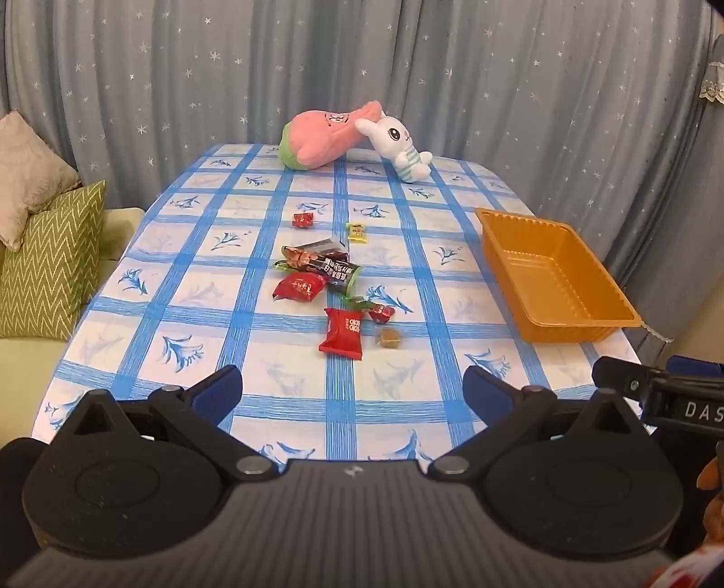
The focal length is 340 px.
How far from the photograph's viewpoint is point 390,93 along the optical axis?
81.5 cm

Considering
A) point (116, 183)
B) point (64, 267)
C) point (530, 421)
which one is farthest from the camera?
point (116, 183)

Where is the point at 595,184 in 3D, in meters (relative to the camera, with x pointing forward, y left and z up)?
(1.000, -0.921, 0.387)

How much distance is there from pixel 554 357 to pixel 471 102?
0.813 metres

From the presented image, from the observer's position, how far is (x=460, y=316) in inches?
16.76

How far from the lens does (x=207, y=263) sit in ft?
1.481

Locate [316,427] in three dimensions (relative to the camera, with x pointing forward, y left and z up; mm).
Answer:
(294, 34, -131)

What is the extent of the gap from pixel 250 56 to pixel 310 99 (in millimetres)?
225

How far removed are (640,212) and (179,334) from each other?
161.7 cm

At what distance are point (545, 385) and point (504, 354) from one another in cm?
6.7

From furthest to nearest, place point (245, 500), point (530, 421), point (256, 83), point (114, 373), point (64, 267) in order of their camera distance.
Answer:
1. point (256, 83)
2. point (64, 267)
3. point (114, 373)
4. point (530, 421)
5. point (245, 500)

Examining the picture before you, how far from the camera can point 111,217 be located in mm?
855

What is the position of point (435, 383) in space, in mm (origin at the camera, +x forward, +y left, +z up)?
(343, -88, -103)

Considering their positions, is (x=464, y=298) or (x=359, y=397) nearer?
(x=359, y=397)

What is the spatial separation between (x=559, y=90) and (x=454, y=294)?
0.853 m

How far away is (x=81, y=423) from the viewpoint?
0.062 metres

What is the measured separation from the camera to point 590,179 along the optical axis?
1001 mm

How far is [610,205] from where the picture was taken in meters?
1.001

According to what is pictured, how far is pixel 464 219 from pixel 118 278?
613 mm

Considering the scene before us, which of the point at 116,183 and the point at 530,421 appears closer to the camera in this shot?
the point at 530,421

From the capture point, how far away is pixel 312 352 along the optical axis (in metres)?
0.360

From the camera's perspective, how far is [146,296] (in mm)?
387

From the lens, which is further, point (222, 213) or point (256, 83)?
point (256, 83)
